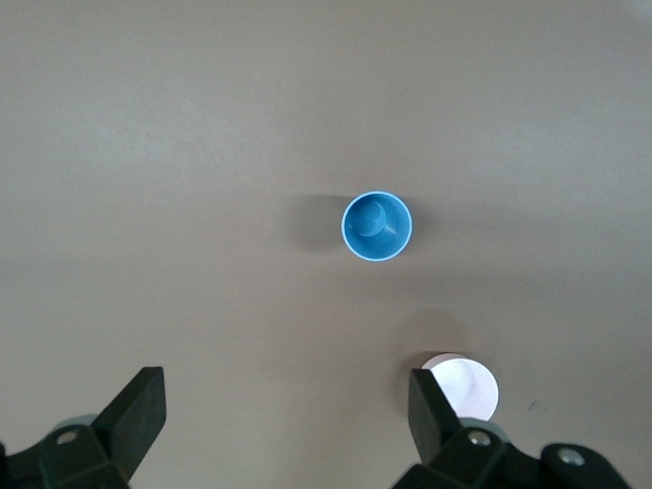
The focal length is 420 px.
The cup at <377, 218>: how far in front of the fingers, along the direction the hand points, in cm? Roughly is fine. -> I'd say 43 centimeters.
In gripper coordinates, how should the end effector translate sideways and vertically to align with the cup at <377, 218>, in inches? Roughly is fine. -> Go 4 inches to the right and 2 inches up.
